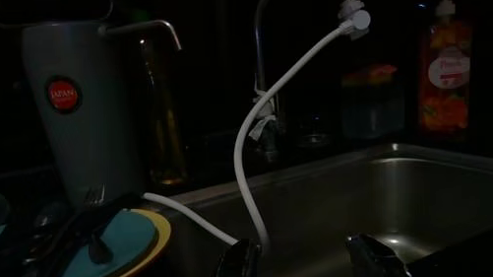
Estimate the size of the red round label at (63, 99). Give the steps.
True size ≈ 4.0 cm
Edge pixels: (63, 79), (63, 111)
Apparent size = 111 - 79 = 32 px
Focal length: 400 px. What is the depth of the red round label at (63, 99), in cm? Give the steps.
Distance = focal length × true size / apparent size = 400 × 4.0 / 32 = 50.0 cm
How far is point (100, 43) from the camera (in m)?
0.505
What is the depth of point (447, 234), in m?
0.704
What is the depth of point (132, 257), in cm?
33.1
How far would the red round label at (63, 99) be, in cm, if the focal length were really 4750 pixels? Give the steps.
Distance = focal length × true size / apparent size = 4750 × 4.0 / 32 = 593.8 cm
